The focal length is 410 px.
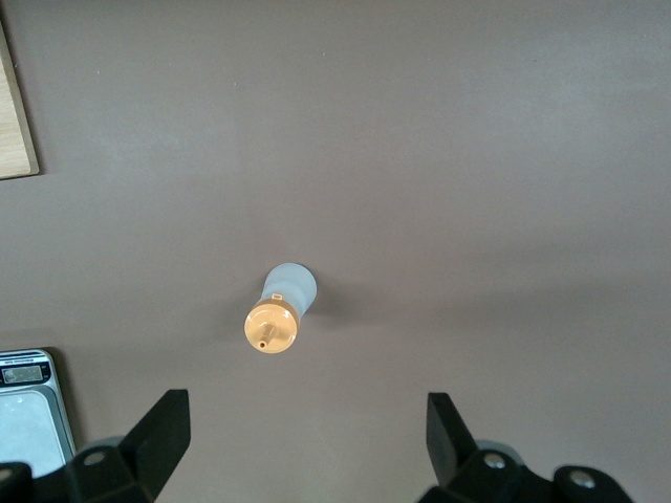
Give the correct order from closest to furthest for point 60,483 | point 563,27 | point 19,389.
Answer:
point 60,483 → point 563,27 → point 19,389

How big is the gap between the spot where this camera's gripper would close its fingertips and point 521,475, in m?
0.085

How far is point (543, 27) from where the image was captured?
1.612 ft

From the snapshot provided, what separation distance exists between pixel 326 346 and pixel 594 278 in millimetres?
379

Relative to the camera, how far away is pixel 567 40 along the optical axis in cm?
49.3

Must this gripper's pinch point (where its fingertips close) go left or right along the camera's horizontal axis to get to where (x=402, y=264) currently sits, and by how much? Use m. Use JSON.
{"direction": "right", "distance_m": 0.097}

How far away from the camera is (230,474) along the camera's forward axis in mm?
618

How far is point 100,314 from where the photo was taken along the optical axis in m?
0.576

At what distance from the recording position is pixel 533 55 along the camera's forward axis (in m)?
0.497

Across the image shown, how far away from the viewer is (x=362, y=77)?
0.507 meters

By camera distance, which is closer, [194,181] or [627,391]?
[194,181]

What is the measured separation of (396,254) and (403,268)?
2.2 cm

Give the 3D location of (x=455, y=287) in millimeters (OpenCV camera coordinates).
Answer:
(160, 47, 554)

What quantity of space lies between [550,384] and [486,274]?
19.1cm

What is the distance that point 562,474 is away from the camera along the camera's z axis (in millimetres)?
98

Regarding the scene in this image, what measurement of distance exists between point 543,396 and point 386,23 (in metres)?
0.550

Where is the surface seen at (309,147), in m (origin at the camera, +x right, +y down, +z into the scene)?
(-0.037, -0.137, 0.525)

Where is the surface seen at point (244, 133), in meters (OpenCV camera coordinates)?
(-0.121, -0.155, 0.524)

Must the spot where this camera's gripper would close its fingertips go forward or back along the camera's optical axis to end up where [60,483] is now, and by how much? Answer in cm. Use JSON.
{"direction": "back", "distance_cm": 6.5}

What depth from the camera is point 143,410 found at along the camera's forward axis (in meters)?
0.601

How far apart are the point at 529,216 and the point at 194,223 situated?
44.8cm

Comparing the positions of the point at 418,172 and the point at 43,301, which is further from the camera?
the point at 43,301

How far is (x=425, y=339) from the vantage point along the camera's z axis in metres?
0.569

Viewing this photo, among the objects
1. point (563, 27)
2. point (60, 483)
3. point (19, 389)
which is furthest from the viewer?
point (19, 389)

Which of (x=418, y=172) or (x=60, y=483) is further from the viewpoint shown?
(x=418, y=172)

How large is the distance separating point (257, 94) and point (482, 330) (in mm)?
437

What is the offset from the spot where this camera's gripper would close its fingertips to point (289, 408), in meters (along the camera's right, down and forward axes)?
(-0.060, 0.168, 0.430)
